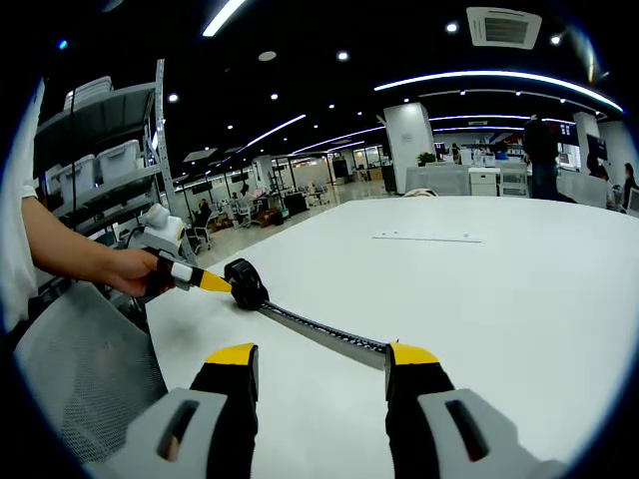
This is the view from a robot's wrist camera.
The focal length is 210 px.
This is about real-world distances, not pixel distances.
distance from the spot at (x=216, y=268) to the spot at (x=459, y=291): 25.7 inches
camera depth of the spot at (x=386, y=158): 204.9 inches
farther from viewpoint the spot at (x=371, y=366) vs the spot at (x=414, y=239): the spot at (x=414, y=239)
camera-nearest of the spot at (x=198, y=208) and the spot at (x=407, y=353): the spot at (x=407, y=353)
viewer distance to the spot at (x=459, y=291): 10.6 inches
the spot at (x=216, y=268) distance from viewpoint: 24.3 inches
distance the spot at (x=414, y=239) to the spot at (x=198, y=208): 229.6 inches
